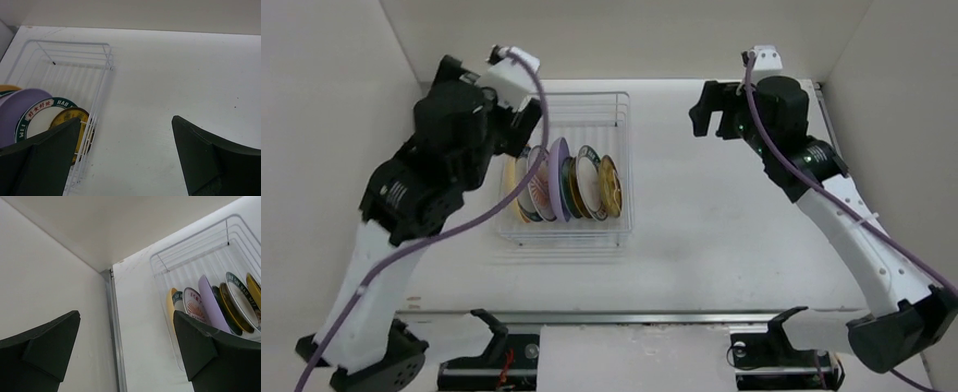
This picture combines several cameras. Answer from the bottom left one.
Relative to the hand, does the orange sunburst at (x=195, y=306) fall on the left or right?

The orange sunburst at (x=195, y=306)? right.

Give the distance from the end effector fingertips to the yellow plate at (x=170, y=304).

About 29.4 centimeters straight-line.

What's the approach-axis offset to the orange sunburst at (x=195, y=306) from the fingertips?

I'd say 15.8 centimeters.

